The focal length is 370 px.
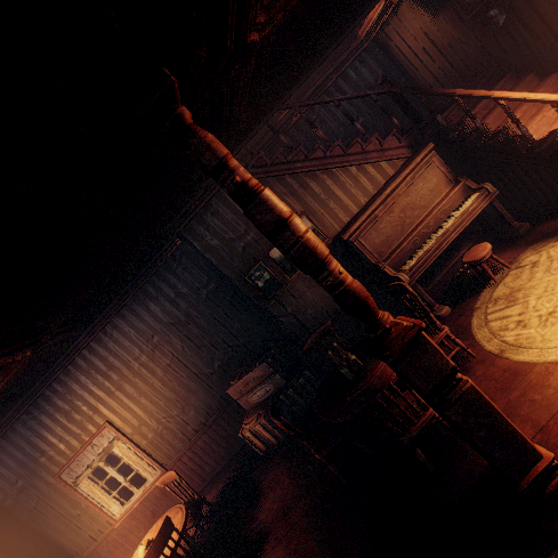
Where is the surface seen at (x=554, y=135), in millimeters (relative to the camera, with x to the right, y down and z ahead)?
(3536, -1832, 5219)

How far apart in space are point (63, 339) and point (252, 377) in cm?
323

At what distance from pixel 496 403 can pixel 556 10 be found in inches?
201

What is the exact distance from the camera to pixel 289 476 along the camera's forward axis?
5.30 m

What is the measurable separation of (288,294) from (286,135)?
132 inches

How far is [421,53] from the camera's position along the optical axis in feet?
23.7

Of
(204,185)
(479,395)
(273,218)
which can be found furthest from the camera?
(204,185)

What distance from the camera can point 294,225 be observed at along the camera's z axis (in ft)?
8.00

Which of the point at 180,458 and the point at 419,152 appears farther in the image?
the point at 180,458

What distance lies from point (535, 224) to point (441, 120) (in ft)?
6.96

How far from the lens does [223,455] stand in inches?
288

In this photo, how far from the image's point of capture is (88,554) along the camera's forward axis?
685cm

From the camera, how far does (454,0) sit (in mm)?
6074

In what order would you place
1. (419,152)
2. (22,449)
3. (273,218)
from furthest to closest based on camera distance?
1. (22,449)
2. (419,152)
3. (273,218)

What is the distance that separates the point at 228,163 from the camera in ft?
7.83

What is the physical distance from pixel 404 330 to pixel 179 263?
17.9 feet

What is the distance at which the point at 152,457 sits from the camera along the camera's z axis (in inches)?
279

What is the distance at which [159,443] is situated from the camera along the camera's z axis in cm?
713

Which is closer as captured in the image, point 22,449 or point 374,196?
point 374,196

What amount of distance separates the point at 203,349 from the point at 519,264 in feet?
17.9

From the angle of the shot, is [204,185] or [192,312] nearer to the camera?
[204,185]

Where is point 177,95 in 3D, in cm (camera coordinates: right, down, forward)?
(-65, -114, 234)

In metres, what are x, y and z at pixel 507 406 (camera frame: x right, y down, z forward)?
(2.17, 1.24, 3.59)
